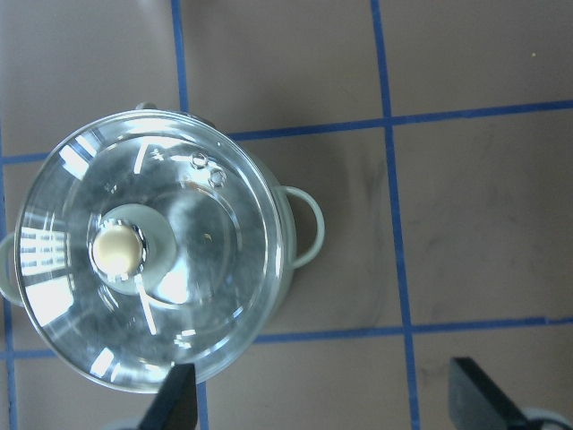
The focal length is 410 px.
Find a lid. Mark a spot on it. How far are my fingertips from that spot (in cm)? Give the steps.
Where the fingertips would meet: pixel (319, 367), depth ≈ 16.0 cm
Lid: pixel (149, 255), depth ≈ 31.2 cm
Forward = object depth - fingertip depth = 31.2 - 16.0 = 15.2 cm
Right of the fingertips ≈ -11.8 cm
Down from the fingertips ≈ -2.7 cm
Total distance = √(forward² + right² + down²) = √(15.2² + (-11.8)² + (-2.7)²) = 19.4 cm
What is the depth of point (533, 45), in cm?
47.2
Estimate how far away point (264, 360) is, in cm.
48.3
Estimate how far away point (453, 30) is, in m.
0.479
